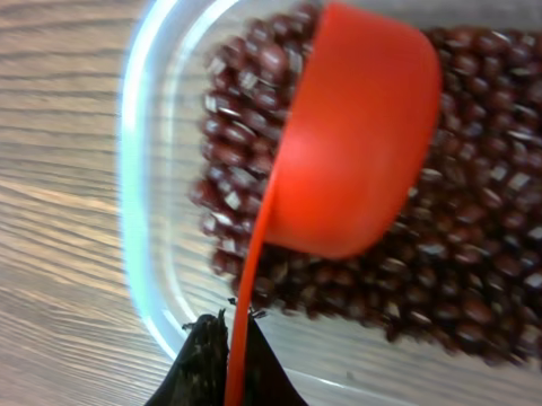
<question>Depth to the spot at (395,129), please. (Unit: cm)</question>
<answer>Around 9.4 cm.</answer>
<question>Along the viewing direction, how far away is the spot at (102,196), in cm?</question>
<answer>Around 17.3 cm.</answer>
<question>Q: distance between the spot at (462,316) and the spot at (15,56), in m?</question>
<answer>Around 0.208 m.</answer>
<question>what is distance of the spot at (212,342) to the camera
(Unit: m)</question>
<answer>Around 0.076 m.</answer>
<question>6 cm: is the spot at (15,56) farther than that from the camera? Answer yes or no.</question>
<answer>Yes.</answer>
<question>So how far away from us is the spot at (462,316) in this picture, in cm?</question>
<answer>Around 11.2 cm.</answer>
